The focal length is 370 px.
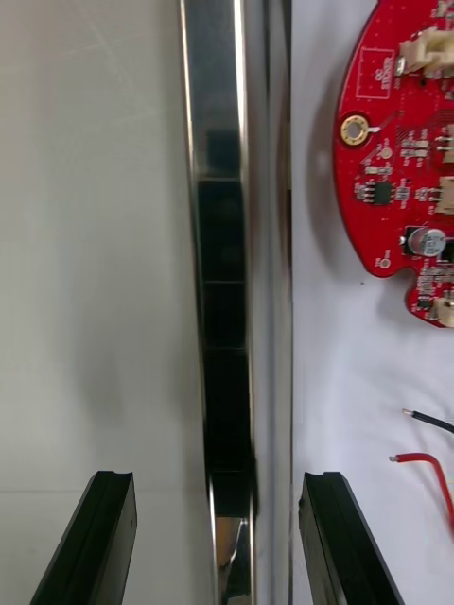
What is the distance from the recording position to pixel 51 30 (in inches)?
3.66

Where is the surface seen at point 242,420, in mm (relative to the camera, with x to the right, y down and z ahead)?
(5, 26, 83)

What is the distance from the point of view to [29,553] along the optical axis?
5.39 inches

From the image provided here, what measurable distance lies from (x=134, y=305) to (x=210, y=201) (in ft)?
0.161

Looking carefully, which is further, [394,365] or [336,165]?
[394,365]

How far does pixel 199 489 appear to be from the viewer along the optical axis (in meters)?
0.125

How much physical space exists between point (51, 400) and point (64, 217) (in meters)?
0.058

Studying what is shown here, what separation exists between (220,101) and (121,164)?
42 mm

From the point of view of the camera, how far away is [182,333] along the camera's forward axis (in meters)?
0.111

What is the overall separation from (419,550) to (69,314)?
138 millimetres

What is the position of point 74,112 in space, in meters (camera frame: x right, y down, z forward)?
(-0.038, -0.050, 0.097)

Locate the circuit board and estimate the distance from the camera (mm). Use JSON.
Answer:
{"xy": [402, 161], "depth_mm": 83}

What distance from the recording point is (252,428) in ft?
0.274

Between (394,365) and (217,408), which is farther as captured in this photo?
(394,365)

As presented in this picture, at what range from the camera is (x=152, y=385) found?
116 millimetres

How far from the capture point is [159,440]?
0.397 feet

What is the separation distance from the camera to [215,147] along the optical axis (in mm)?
69
